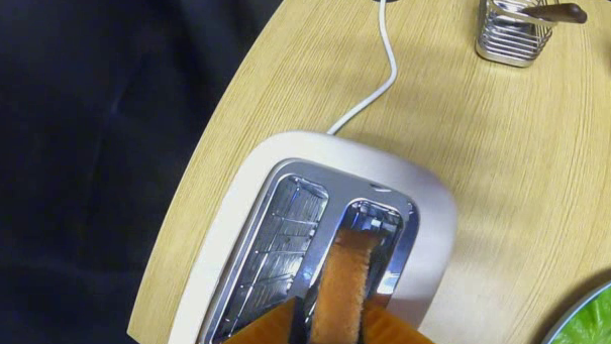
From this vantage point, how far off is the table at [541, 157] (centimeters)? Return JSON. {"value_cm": 28}
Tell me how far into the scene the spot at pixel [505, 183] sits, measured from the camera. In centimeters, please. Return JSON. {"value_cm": 29}
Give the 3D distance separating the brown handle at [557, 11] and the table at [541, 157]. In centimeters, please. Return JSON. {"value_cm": 18}
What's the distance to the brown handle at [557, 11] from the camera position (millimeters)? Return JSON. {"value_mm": 164}
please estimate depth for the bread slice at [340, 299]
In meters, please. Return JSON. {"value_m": 0.11}
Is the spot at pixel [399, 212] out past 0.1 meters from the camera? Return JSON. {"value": true}
